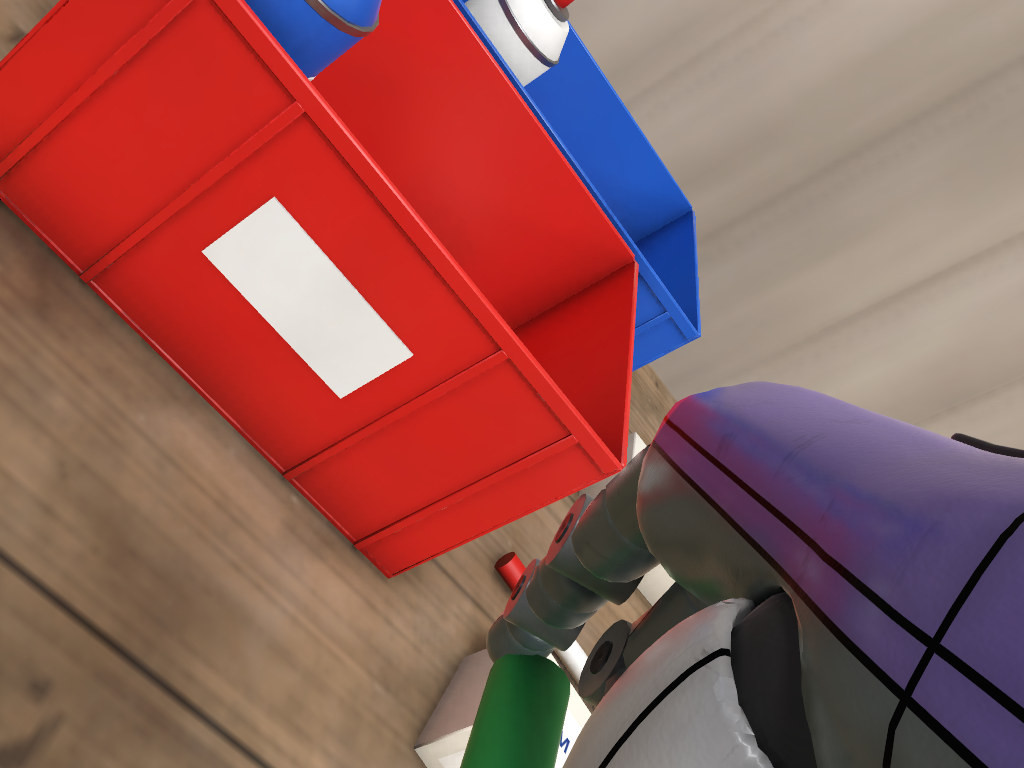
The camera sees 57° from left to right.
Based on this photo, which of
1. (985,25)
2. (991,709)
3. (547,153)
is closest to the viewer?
(991,709)

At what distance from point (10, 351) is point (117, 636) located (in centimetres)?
12.1

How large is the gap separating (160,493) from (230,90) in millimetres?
171

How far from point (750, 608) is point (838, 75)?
1089mm

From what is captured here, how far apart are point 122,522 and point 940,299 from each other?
109.2 centimetres

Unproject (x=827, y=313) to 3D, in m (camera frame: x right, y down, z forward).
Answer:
(0.408, -0.091, 1.231)

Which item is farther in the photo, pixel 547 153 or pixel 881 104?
pixel 881 104

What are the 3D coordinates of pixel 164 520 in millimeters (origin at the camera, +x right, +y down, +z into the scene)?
(-148, 58, 406)

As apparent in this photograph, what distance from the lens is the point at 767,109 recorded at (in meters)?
1.096

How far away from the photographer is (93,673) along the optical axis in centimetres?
34.8

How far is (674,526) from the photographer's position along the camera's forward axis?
0.384 ft

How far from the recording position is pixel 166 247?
41.1 centimetres

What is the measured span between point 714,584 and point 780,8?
1067mm

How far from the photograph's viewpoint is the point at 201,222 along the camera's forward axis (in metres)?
0.402

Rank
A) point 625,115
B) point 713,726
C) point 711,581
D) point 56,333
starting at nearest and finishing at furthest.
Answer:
1. point 713,726
2. point 711,581
3. point 56,333
4. point 625,115

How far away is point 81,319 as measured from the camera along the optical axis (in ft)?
1.370

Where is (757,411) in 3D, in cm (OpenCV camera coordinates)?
(3.0, 0.3, 11.7)

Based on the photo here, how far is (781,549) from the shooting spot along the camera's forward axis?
9.1cm

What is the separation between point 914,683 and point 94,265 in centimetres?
41.8

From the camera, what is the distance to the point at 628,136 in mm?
811

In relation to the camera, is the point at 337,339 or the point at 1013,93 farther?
the point at 1013,93

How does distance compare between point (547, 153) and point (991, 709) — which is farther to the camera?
point (547, 153)

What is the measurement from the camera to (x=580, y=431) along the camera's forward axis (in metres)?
0.434
